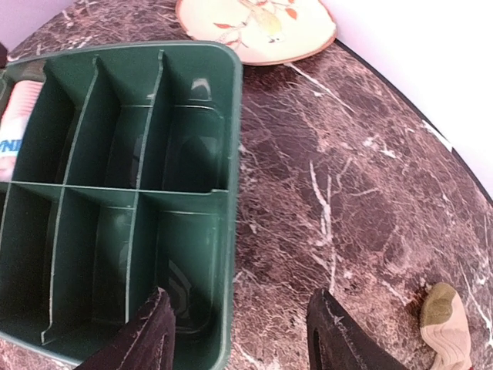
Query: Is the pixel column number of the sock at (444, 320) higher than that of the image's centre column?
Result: Yes
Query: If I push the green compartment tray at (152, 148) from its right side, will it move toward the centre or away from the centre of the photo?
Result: Away from the centre
